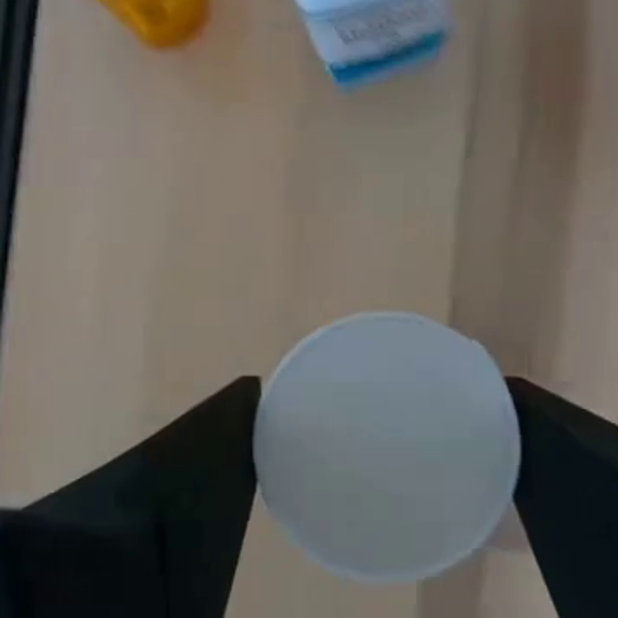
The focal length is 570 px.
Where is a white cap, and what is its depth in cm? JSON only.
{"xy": [383, 448], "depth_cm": 8.8}
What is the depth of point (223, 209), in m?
0.23
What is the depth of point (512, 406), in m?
0.09
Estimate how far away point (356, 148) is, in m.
0.23
